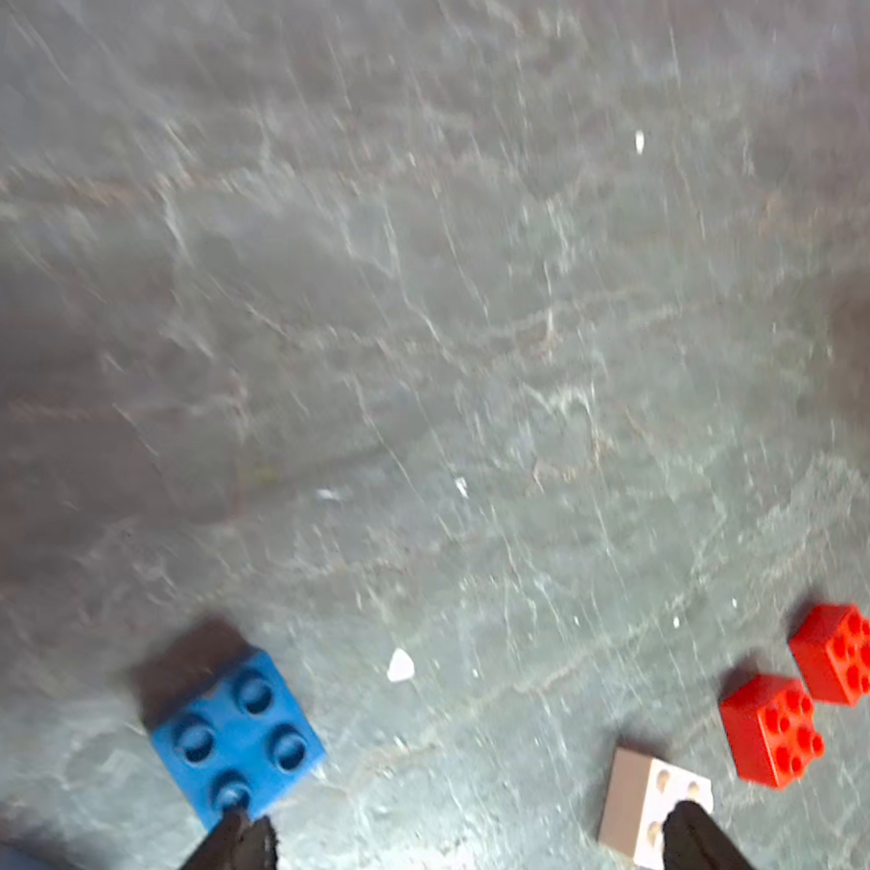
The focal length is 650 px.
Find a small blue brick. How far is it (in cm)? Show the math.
Pixel: (237, 735)
Endpoints: (205, 692), (277, 803)
Apparent size = √((277 - 205)² + (803 - 692)²) = 132 px
Actual size ≈ 3.2 cm
Distance = focal length · actual size / apparent size = 650 · 3.2 / 132 = 15.8 cm
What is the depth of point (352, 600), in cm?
20.0
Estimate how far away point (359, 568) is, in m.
0.20
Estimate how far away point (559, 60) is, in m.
0.28
